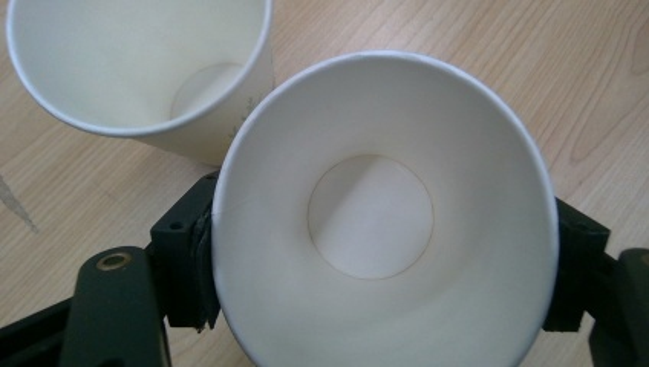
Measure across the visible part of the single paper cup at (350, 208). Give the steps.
Physical size ≈ 7.3 cm
Edges: (213, 208), (554, 208)
Apparent size = 554 - 213 = 341 px
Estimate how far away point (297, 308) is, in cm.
8.6
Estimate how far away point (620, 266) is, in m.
0.060
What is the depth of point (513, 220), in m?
0.077
